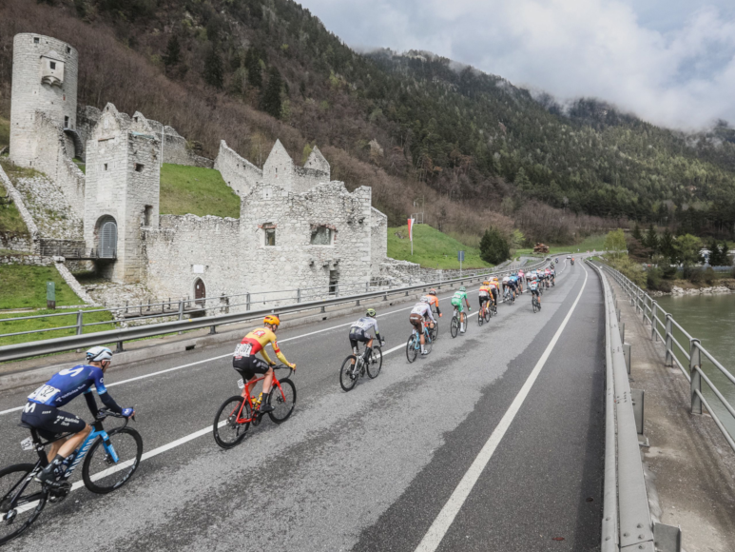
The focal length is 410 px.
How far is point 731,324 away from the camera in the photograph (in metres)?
36.8

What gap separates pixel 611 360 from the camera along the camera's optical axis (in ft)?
23.2

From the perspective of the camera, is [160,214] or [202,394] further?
[160,214]

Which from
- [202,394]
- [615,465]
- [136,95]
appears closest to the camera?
[615,465]

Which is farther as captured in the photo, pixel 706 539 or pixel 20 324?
pixel 20 324

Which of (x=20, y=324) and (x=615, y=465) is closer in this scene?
(x=615, y=465)

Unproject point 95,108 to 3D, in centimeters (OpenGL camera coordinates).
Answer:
(-3457, 2136, -5189)

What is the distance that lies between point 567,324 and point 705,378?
35.8ft

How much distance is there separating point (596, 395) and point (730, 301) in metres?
68.3

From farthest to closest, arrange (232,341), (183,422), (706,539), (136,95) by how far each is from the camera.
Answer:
(136,95) → (232,341) → (183,422) → (706,539)

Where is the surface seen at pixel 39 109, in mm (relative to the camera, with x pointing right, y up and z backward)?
(-32382, 16397, -40337)

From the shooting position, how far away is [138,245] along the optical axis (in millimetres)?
31402

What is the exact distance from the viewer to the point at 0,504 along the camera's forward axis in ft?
11.8

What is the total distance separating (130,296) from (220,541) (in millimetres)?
29457

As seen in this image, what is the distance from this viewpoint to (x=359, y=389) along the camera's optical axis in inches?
306

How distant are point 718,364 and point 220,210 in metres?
46.1

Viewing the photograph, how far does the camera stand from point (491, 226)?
70.2 m

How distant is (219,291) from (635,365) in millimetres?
24498

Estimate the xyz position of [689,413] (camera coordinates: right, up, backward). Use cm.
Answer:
(454, -193, -567)

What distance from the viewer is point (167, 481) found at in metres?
4.50

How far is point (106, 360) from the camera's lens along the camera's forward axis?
453 cm

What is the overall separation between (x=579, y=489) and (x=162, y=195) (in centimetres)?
4641

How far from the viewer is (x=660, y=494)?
379 centimetres
